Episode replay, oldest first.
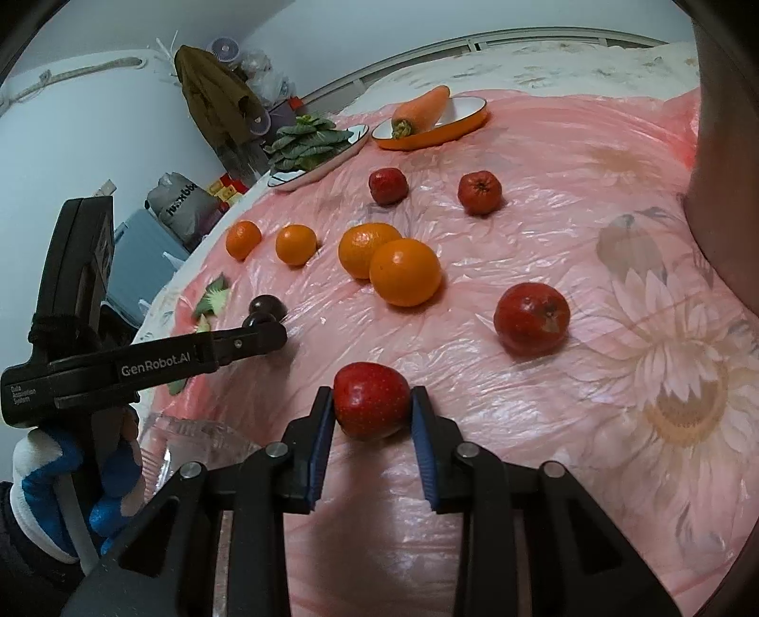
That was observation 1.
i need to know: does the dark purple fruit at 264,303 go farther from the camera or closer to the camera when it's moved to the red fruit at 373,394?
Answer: closer
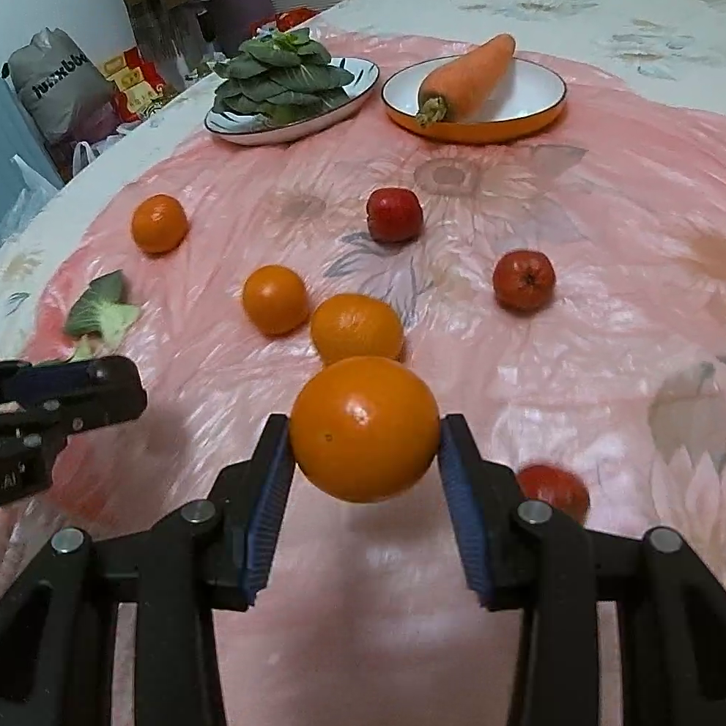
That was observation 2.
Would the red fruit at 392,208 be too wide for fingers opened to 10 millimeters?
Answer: Yes
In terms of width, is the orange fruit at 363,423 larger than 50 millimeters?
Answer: No
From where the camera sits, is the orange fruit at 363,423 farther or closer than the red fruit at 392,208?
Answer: closer
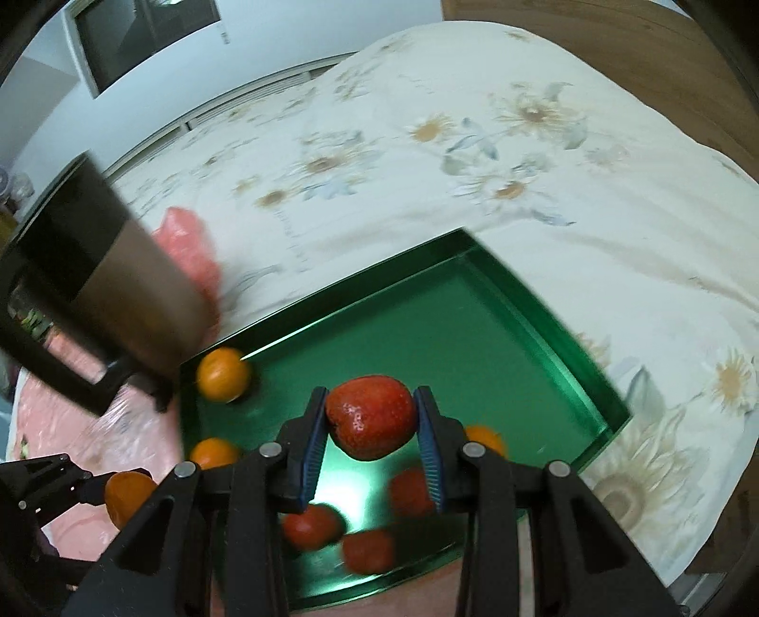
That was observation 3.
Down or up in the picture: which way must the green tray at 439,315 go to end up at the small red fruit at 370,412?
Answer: down
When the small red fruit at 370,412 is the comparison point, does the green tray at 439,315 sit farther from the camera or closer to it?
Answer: farther
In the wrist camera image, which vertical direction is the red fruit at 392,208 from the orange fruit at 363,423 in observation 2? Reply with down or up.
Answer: up
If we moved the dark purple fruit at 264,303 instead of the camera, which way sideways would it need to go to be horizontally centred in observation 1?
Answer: right
